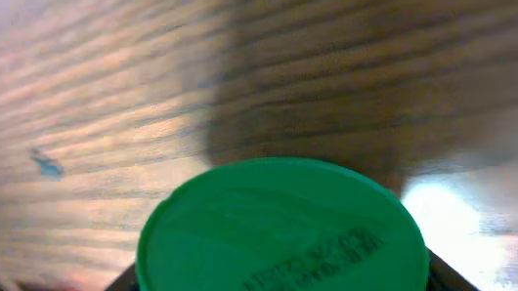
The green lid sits 3 cm from the gripper's fingertips.
